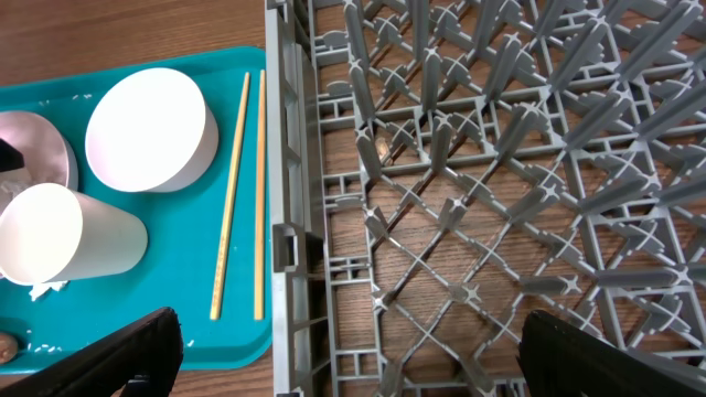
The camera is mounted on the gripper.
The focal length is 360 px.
Which of the chopsticks at (231,196) or the surface at (652,315) is the shorter distance from the camera? Format: JSON
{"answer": "surface at (652,315)"}
Which of the dish rack at (498,165) or the surface at (159,141) is the shorter distance from the camera? Format: JSON
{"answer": "dish rack at (498,165)"}
Which of the surface at (425,129) or the surface at (126,44) is the shorter distance from the camera? Format: JSON
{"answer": "surface at (425,129)"}
The surface at (524,102) — depth? Use inches. Format: JSON
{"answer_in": 11.9}
